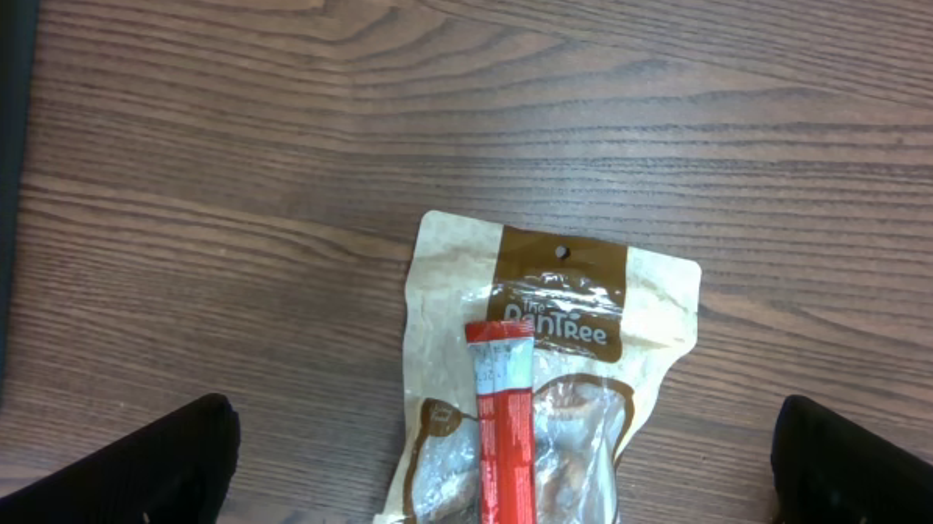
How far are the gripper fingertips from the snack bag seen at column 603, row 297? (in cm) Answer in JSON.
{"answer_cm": 17.6}

